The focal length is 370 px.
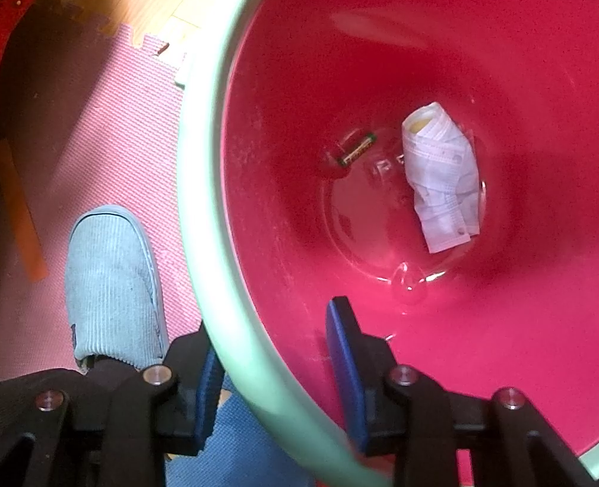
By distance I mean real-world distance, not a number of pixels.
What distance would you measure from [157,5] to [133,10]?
35mm

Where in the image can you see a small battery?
(355, 149)

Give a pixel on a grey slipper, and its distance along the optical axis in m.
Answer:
(117, 288), 0.326 m

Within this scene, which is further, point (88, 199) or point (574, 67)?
point (88, 199)

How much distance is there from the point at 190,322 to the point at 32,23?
521mm

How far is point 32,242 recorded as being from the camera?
1.295 ft

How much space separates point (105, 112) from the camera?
0.378 m

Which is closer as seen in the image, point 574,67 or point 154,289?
point 574,67

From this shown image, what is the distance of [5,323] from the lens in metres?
0.409

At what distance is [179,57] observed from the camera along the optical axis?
37.4 cm

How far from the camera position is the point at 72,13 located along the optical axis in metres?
0.377

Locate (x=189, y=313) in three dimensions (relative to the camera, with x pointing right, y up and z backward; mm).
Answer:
(-119, -78, -384)

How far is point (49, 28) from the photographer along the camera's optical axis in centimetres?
38.0

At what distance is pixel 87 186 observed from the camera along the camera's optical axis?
1.257 feet

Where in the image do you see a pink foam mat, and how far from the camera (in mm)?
(102, 116), 378 mm

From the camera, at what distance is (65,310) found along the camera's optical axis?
397 millimetres

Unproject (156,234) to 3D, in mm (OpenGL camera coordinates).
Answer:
(-156, 7, -380)

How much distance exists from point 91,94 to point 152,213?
0.180 metres

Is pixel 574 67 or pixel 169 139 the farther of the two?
pixel 169 139

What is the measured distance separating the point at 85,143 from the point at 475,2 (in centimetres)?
43.3
